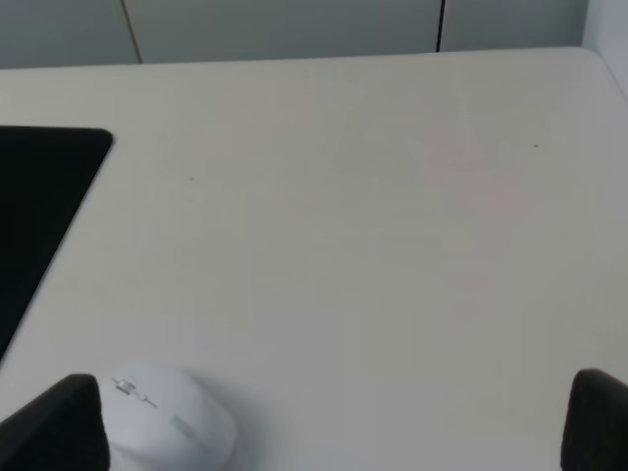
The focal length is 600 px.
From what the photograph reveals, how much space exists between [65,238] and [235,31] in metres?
0.364

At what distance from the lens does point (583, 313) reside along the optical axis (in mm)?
429

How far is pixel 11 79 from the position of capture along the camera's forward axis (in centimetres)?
63.9

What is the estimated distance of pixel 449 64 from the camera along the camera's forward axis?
24.99 inches

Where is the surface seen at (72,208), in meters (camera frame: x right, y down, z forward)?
(-0.205, -0.024, 0.507)

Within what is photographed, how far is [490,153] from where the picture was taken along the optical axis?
0.540 meters

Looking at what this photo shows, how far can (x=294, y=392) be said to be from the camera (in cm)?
39.3

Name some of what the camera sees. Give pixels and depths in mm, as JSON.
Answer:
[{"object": "mouse", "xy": [172, 417], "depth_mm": 344}]

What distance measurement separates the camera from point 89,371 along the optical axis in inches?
15.99

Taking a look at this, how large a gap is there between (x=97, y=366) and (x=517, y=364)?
283 millimetres

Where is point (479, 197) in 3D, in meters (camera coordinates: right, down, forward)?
(0.137, -0.033, 0.504)

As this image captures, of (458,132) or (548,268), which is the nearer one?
(548,268)

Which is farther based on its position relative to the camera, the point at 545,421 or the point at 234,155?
the point at 234,155

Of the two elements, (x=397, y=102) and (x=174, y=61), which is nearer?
(x=397, y=102)

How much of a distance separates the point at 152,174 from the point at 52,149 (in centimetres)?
10.5

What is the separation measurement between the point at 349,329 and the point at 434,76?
0.321 m

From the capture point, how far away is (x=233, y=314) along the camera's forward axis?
0.432 m

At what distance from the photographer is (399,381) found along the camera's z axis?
39.7cm
